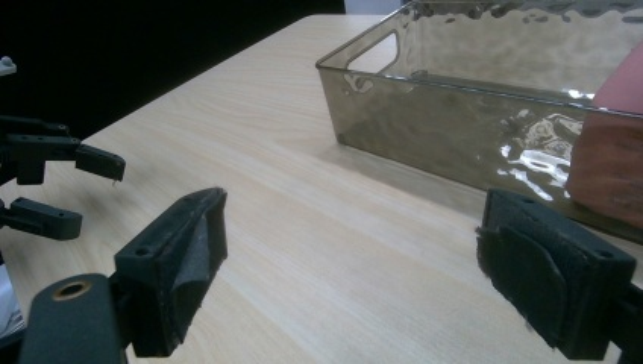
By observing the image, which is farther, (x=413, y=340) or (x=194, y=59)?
(x=194, y=59)

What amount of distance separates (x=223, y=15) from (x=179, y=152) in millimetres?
928

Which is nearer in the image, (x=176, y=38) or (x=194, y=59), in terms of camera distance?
(x=176, y=38)

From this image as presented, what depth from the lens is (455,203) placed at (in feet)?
0.740

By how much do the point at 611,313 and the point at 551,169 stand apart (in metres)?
0.142

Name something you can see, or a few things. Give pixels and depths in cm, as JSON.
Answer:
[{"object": "bin", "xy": [457, 128], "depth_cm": 20.5}, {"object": "bottle", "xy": [614, 152], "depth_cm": 15.4}]

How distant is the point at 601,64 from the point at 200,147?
376 mm

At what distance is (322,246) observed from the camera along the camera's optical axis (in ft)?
0.737

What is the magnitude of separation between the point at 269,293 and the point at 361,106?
14.9 centimetres

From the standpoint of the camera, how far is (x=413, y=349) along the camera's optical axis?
0.539 ft

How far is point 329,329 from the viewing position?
181 mm

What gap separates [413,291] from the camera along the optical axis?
0.612ft

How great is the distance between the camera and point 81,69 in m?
0.703

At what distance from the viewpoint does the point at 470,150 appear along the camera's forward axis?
0.209 meters

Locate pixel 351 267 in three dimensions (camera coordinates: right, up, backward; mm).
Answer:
(19, -54, -208)

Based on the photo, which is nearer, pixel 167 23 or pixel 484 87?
pixel 484 87

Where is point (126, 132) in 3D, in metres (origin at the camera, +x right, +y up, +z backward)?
(-0.261, 0.066, -0.439)

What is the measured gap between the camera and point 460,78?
13.57 inches
